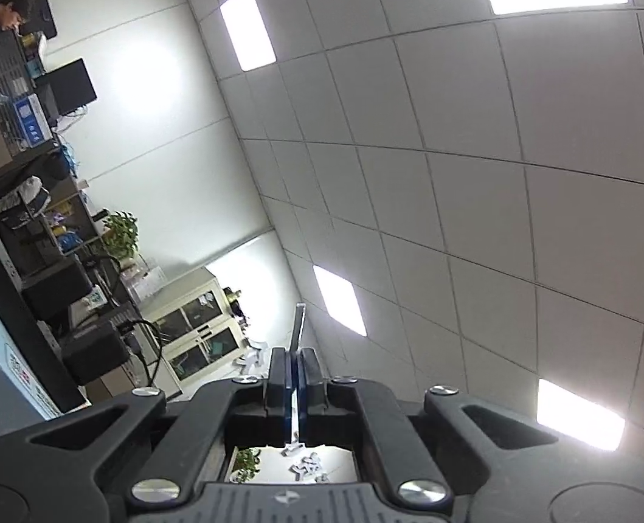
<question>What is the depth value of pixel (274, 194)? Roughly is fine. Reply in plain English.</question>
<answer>I'd estimate 14 ft.</answer>
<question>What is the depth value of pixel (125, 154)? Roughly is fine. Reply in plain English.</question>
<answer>I'd estimate 12 ft.</answer>
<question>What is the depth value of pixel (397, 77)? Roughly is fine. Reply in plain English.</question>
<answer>I'd estimate 7 ft.</answer>
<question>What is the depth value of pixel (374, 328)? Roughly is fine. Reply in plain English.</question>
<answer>I'd estimate 12 ft.</answer>
